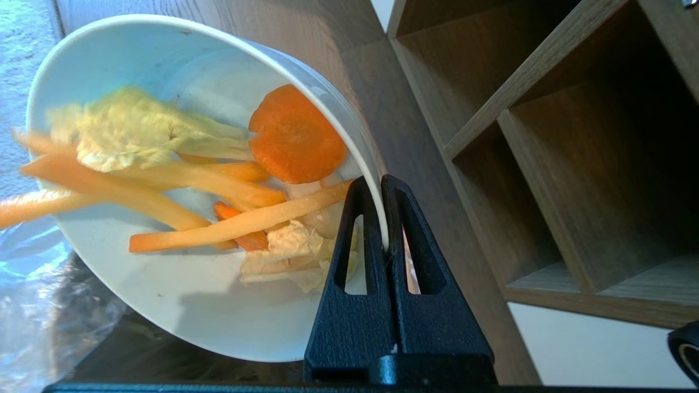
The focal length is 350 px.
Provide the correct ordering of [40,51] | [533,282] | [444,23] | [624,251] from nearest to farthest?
[624,251], [533,282], [444,23], [40,51]

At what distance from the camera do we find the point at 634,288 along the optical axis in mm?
255

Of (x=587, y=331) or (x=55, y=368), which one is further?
(x=587, y=331)

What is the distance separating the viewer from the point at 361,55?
2.085ft

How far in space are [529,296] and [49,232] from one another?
0.416 meters

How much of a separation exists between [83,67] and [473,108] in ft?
1.407

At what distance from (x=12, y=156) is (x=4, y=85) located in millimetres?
125

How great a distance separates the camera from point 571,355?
0.339 meters

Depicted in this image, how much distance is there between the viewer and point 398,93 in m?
0.620

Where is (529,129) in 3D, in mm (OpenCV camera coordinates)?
(153, -60, 301)

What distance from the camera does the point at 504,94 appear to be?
12.05 inches

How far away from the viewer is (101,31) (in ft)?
0.303

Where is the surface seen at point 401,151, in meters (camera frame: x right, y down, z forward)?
(0.083, -0.080, 0.592)

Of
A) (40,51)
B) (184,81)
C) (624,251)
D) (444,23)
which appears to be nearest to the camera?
(184,81)

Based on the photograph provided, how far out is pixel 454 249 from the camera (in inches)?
21.83

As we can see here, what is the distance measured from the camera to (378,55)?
63.8 centimetres

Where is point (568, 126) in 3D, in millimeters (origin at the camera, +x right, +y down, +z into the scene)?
(186, -62, 300)

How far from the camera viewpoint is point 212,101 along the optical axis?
0.462ft

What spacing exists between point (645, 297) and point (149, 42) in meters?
0.312

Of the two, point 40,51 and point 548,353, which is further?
point 40,51

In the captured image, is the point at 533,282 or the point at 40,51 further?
the point at 40,51

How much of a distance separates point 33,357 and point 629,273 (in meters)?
0.404

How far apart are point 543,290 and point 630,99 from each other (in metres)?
0.189
